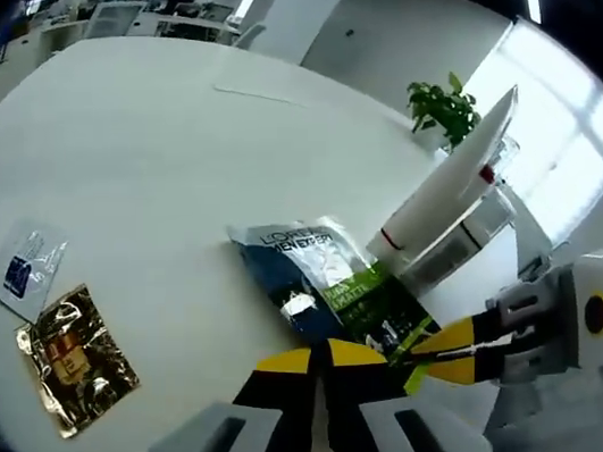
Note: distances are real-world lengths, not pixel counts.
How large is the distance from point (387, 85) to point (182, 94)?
2784 millimetres

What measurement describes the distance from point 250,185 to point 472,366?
0.737ft

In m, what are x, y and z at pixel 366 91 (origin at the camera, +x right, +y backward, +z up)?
(0.769, -2.560, 1.662)

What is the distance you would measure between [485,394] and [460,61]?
284.2 cm

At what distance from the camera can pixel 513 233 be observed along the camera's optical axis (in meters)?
0.931

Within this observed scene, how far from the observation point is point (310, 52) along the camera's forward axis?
2989mm

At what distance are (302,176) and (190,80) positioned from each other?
0.287 m

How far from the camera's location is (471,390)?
148mm

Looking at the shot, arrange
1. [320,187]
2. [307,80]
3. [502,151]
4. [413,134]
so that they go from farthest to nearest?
1. [413,134]
2. [307,80]
3. [320,187]
4. [502,151]

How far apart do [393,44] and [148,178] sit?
3175 millimetres

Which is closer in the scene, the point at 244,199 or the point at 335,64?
the point at 244,199

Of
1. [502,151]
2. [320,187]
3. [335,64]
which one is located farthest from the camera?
[335,64]

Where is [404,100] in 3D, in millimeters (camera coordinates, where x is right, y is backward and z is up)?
(1124, -2244, 1409)

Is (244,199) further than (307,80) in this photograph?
No

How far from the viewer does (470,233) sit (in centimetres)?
14.9

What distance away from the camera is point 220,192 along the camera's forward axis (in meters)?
0.186

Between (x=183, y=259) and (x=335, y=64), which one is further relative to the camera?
(x=335, y=64)

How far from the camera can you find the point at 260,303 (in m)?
0.138

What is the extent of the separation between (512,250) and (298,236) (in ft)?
2.910

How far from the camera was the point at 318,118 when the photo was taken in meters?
0.432

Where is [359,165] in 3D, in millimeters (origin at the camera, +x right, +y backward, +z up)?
(88, -355, 94)

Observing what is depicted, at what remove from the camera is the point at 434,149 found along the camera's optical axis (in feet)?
2.836

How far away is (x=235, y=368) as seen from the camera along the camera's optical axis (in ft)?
0.346
